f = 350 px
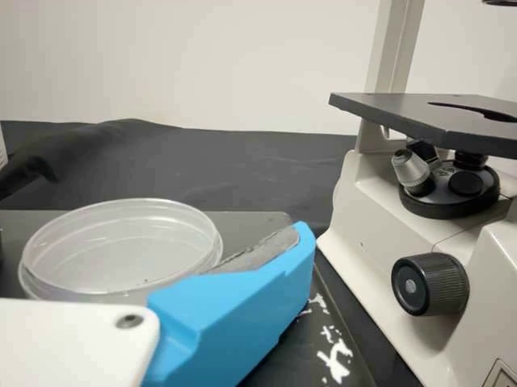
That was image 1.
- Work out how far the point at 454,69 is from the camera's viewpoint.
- 98.7 centimetres
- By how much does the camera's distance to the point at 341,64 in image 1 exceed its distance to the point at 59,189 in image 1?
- 43.9 centimetres
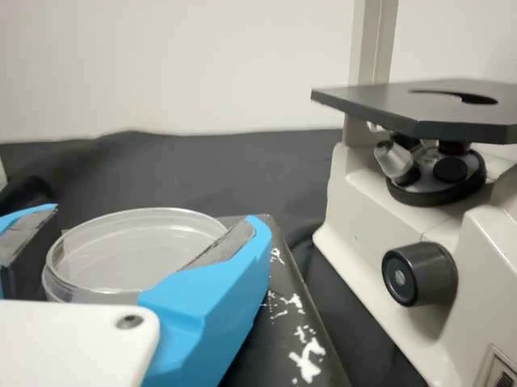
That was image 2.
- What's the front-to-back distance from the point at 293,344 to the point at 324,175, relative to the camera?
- 55.1 centimetres
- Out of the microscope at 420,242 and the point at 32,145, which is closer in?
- the microscope at 420,242
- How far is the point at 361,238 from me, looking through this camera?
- 36.8 centimetres
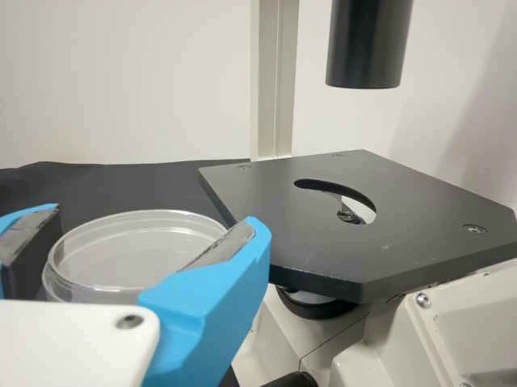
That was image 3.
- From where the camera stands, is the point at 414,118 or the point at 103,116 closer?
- the point at 414,118
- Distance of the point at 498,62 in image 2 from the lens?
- 89.2 centimetres
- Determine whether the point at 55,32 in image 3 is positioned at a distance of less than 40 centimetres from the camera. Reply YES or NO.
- NO
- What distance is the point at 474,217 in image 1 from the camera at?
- 29.0 centimetres
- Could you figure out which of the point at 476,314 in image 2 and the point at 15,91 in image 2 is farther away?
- the point at 15,91 in image 2
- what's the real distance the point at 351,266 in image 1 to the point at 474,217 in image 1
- 14.0 centimetres
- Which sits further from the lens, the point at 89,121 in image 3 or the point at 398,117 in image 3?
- the point at 89,121 in image 3
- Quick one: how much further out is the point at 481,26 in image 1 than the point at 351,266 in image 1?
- 54.8 centimetres
